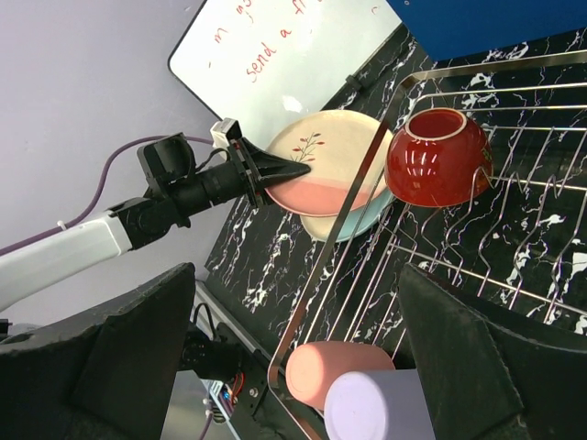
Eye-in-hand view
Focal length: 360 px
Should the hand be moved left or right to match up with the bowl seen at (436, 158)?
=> Going by the photo, right.
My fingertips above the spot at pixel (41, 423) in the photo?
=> Yes.
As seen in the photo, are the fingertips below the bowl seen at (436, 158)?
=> Yes.
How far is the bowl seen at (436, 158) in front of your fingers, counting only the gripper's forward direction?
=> Still 19.5 cm.
